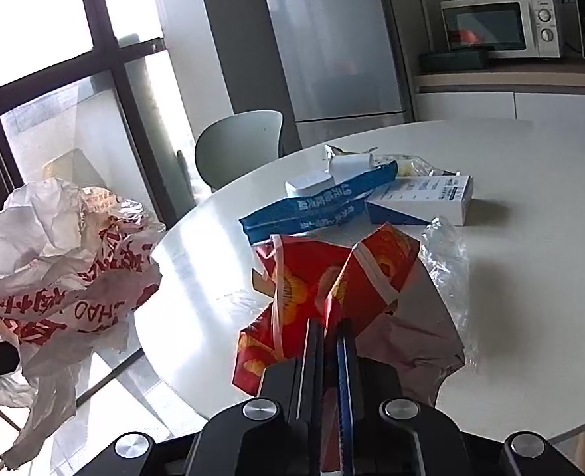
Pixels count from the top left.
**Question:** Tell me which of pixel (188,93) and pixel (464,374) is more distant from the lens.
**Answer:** Pixel (188,93)

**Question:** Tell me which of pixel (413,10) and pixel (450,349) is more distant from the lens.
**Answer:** Pixel (413,10)

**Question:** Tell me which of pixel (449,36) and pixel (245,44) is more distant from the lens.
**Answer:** Pixel (245,44)

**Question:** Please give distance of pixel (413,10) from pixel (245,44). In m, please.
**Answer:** 0.74 metres

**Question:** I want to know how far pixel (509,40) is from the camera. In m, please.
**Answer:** 1.21 metres

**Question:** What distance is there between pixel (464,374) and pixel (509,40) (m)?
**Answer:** 1.41 metres

